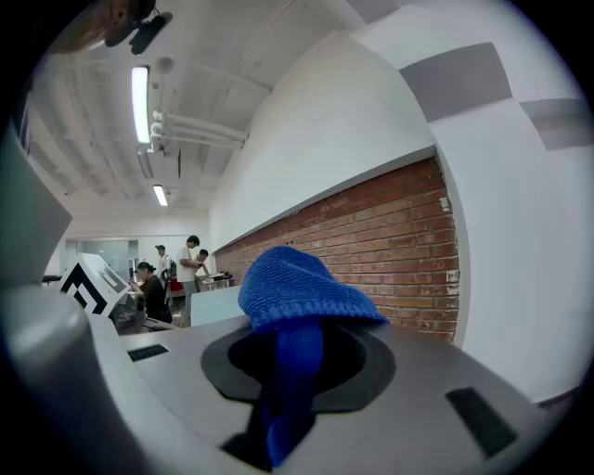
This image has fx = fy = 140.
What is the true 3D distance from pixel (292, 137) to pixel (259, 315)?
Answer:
approximately 48.7 inches
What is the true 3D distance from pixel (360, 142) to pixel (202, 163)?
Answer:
approximately 119.2 inches
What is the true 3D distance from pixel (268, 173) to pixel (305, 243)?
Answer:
approximately 29.8 inches
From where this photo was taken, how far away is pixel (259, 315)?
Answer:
approximately 2.2 inches
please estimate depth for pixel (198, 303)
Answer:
approximately 42.6 inches
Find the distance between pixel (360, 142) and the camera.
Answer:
approximately 23.0 inches
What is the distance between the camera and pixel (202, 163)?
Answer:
approximately 91.1 inches
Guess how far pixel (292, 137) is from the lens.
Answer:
approximately 38.4 inches
